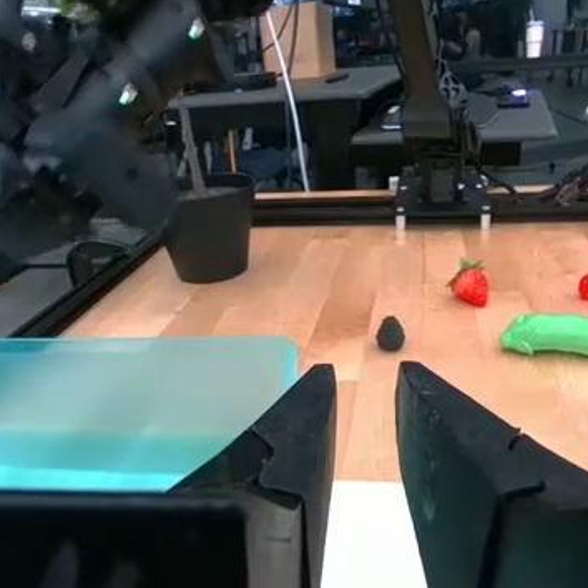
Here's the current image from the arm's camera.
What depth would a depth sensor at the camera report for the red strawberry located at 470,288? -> 0.495 metres.
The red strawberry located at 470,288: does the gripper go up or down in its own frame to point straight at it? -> Down.
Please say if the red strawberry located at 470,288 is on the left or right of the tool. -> Right!
